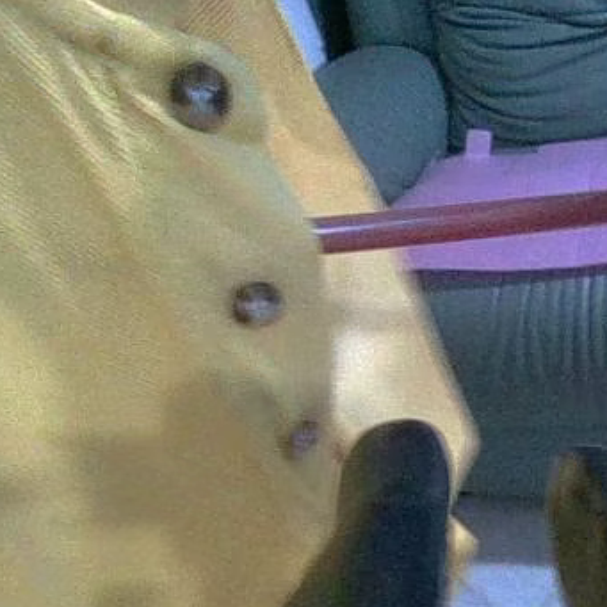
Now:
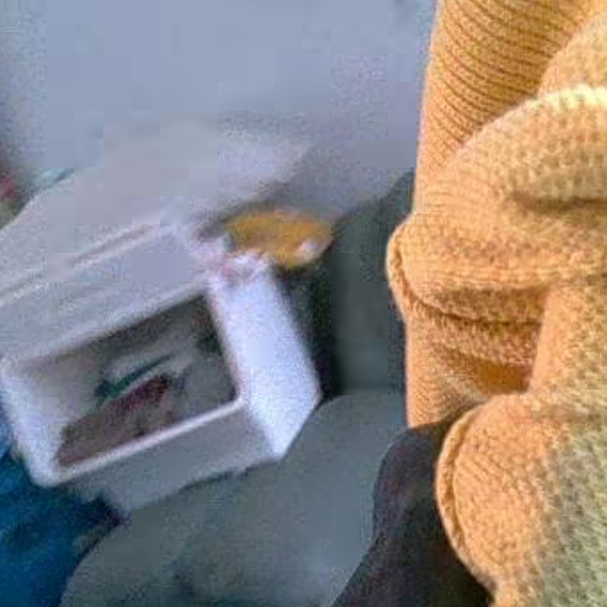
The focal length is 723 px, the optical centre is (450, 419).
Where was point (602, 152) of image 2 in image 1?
moved
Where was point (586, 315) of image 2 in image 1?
moved
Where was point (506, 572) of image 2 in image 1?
moved
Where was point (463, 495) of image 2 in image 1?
moved
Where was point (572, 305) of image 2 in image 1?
moved
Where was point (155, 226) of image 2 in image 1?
out of view
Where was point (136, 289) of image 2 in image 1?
out of view
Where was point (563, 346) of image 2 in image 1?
moved
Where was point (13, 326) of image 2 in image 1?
out of view
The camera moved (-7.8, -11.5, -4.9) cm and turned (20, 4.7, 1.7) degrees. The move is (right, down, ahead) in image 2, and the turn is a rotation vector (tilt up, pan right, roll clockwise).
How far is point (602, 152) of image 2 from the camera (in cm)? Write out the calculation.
Same point in image 1: it moved, so can't triangulate
Depth by eye ≈ 5.7 cm
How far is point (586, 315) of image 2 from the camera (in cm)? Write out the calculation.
Same point in image 1: it moved, so can't triangulate
Depth by eye ≈ 5.9 cm
